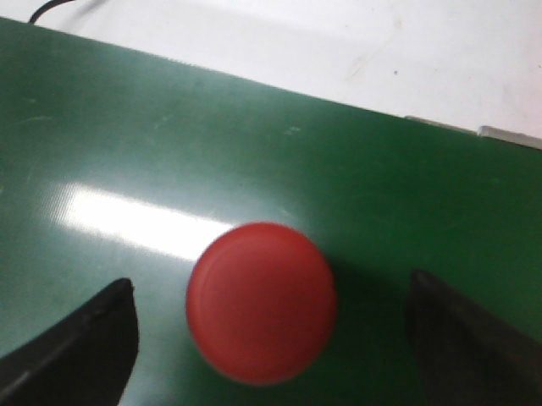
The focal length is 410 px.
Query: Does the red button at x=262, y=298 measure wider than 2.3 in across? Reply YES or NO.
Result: NO
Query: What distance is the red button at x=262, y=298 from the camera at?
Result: 4.0 in
